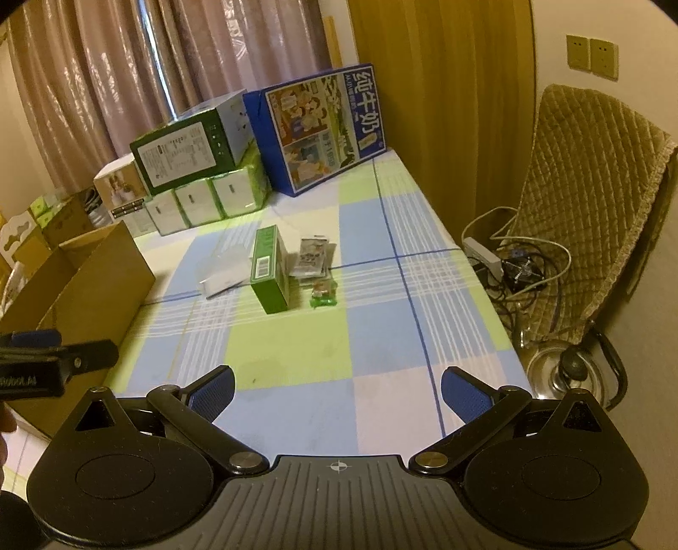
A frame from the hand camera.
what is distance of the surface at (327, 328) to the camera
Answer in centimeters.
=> About 36.2 centimeters.
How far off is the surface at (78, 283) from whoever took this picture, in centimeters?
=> Depth: 32.3 centimeters.
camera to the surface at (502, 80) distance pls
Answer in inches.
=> Estimated at 24.9 inches.
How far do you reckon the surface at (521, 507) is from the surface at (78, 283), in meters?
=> That's roughly 0.478 meters.
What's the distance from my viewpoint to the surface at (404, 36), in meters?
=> It's 0.558 meters away.
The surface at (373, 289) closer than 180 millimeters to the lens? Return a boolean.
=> false
